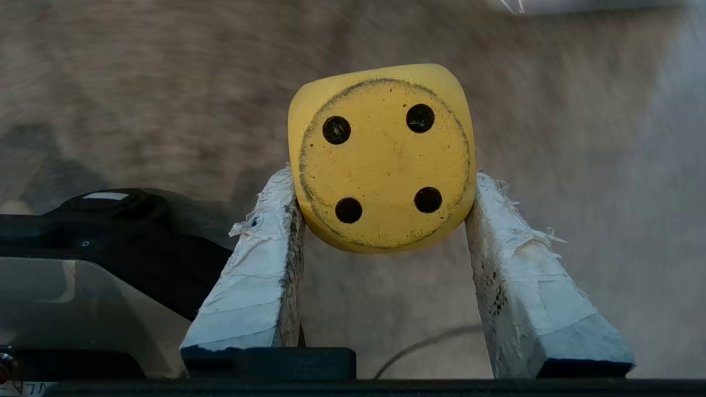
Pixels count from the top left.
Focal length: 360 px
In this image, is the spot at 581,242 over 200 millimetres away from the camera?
Yes.
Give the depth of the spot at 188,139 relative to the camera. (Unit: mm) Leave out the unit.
496
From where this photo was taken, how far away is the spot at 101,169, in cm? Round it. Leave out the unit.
51
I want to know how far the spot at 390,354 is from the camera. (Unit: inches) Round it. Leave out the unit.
24
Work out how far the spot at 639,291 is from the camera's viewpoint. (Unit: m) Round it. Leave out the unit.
0.58
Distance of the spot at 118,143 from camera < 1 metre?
Yes.
